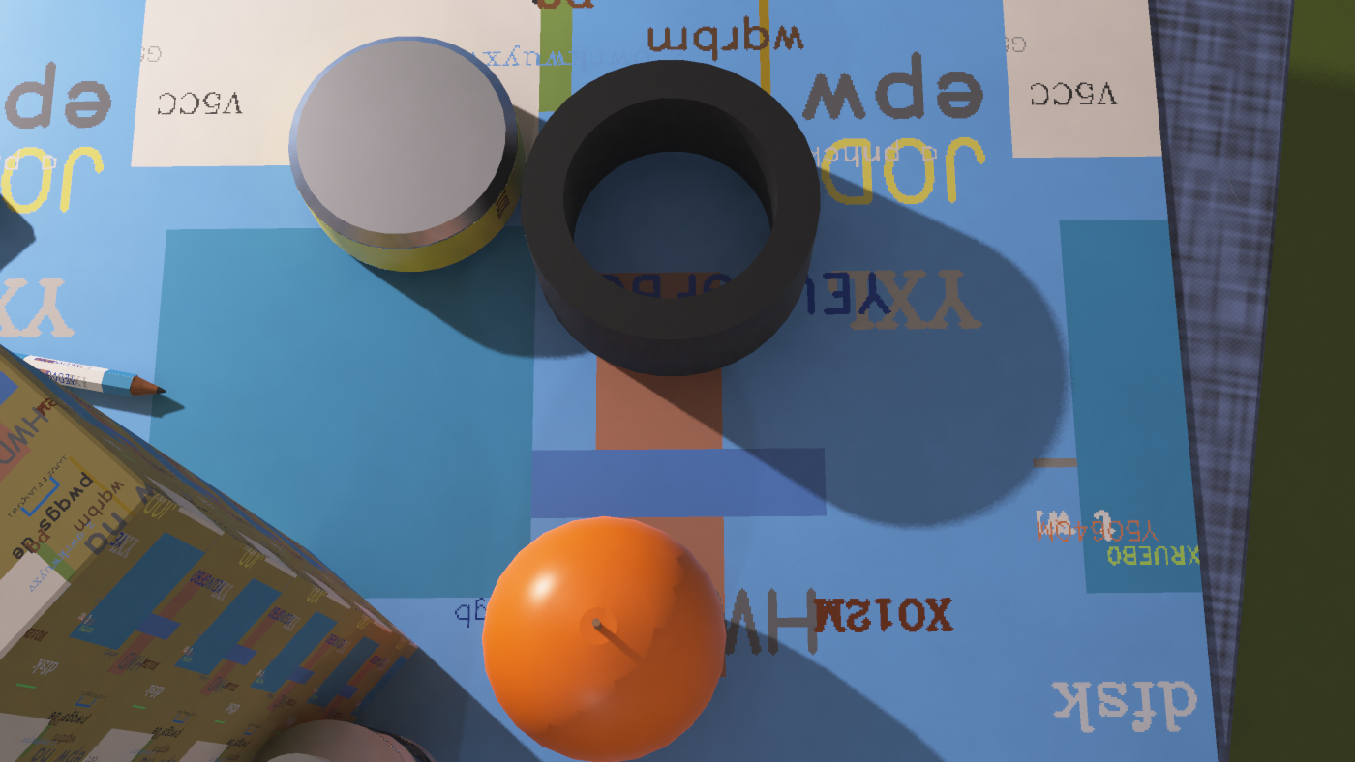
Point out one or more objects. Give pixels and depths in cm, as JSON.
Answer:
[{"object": "can", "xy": [407, 153], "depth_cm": 58.1}]

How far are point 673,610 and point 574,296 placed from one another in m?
0.119

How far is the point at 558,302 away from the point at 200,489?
0.619ft

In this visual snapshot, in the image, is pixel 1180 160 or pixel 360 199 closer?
pixel 360 199

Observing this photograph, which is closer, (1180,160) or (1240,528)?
(1240,528)

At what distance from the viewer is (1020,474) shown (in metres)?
0.582

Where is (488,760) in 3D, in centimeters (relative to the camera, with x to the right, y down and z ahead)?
(-6.7, 13.4, 55.8)

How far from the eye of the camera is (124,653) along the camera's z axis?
1.096ft

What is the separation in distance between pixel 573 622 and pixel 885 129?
24.1 centimetres

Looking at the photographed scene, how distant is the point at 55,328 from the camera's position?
0.602m

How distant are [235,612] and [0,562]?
0.299 ft

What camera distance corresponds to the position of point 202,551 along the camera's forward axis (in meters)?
0.332

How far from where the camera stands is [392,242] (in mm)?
575

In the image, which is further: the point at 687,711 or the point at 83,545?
the point at 687,711

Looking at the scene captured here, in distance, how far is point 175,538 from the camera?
1.035 feet

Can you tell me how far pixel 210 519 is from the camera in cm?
33.7

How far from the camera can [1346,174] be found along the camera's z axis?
141.1 cm

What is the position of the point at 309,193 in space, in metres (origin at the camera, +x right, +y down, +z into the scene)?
(-0.134, -0.068, 0.579)
